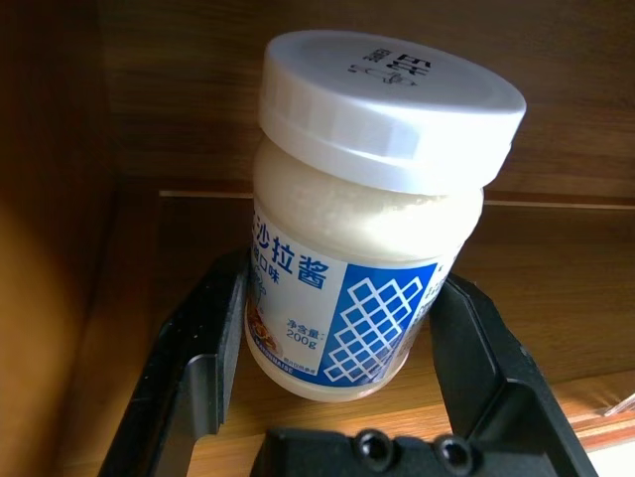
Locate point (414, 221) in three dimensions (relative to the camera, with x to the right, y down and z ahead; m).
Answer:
(0.017, -0.003, 0.071)

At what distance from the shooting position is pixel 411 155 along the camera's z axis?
61mm

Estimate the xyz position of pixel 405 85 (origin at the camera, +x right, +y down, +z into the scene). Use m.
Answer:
(0.015, -0.027, 0.068)

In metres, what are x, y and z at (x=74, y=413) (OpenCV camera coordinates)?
(-0.070, 0.050, 0.111)

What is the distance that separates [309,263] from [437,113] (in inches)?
1.43

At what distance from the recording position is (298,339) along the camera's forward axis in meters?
0.093

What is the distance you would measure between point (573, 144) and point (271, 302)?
0.873 ft

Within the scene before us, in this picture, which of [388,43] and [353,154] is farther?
[388,43]

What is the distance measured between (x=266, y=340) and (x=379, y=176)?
5.8 cm

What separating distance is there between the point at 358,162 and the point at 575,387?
15.9cm

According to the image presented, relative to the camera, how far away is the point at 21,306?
8.7 cm

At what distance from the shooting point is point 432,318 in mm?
107

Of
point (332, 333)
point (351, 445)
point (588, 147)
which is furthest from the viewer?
point (588, 147)

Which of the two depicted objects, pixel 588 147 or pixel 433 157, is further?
pixel 588 147

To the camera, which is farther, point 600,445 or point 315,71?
point 600,445

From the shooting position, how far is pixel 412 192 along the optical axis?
6.5 centimetres

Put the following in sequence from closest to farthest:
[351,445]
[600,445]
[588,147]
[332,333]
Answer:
[351,445]
[332,333]
[600,445]
[588,147]

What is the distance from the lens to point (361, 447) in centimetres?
6.1

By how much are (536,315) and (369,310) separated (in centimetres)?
14.6

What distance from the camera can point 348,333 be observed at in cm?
8.8

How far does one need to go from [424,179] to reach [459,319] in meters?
0.041

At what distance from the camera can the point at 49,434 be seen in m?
0.100

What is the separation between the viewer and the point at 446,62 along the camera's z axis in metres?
0.088
